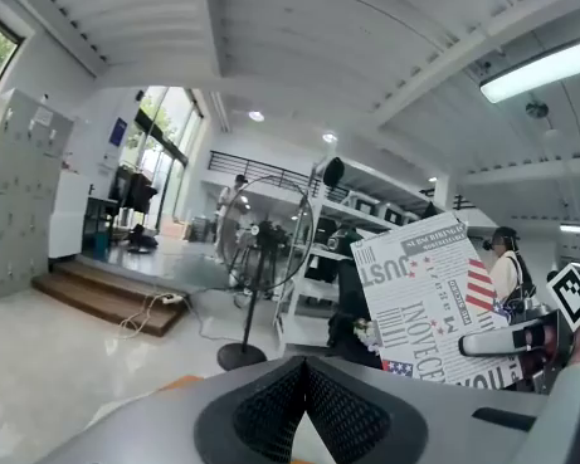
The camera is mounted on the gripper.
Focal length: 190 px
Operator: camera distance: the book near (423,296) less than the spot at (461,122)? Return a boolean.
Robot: True
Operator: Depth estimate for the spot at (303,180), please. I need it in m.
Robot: 7.574 m.
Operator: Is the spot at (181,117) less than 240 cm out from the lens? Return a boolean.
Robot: False
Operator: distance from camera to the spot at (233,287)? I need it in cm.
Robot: 229.5 cm.
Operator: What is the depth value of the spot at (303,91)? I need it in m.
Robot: 2.152 m.
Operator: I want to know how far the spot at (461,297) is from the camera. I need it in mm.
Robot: 173 mm.
